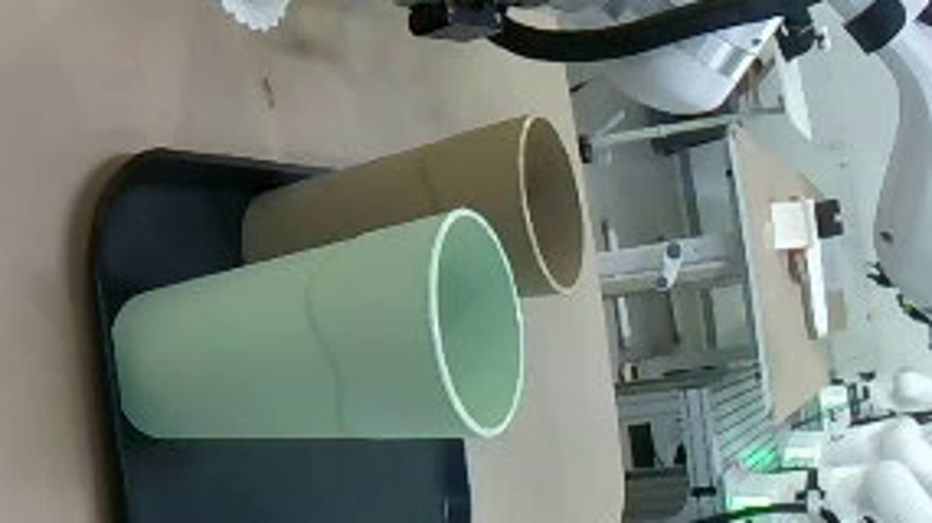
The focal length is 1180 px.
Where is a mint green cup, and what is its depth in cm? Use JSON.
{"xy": [380, 335], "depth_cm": 42.0}
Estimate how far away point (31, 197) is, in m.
0.47
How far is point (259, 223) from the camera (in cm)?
59.1
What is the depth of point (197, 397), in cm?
47.8
